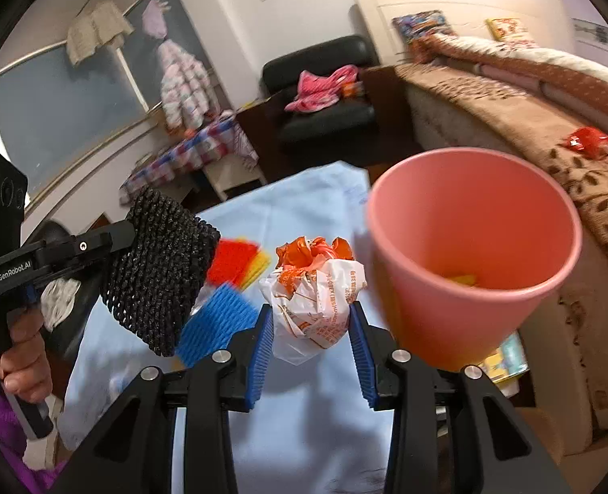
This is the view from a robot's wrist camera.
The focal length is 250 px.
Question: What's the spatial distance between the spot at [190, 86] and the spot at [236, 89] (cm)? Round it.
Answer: I get 40cm.

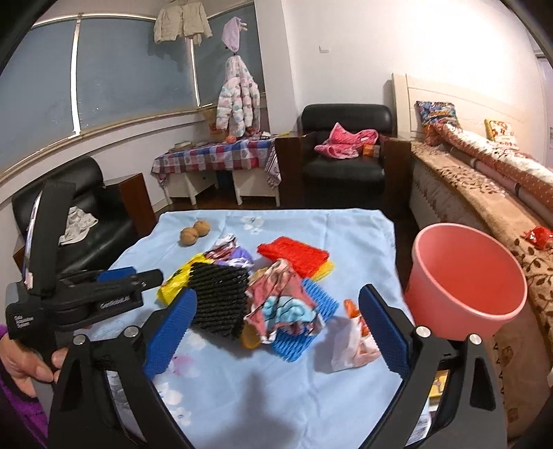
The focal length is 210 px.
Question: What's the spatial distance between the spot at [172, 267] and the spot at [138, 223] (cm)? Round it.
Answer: I get 89cm.

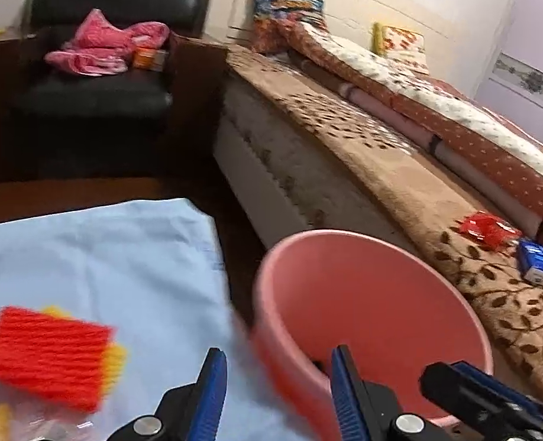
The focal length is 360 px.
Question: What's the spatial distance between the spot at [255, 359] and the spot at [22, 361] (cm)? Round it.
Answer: I get 16cm.

